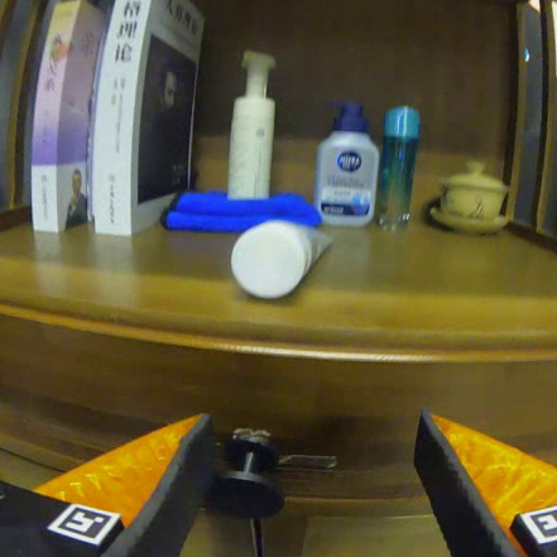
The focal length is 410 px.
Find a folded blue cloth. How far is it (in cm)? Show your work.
Location: (238, 210)
Edge pixels: (170, 210), (320, 215)
Apparent size = √((320 − 170)² + (215 − 210)²) = 150 px
Real size ≈ 12.6 cm
Distance = focal length × real size / apparent size = 410 × 12.6 / 150 = 34.4 cm
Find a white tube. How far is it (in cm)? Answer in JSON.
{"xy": [274, 259], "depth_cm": 18.7}
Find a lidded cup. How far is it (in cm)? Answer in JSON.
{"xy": [473, 197], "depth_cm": 38.6}
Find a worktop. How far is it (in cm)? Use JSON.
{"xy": [414, 294], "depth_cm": 21.6}
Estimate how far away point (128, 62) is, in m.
0.252
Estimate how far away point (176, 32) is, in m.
0.307
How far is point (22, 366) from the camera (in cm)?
16.2
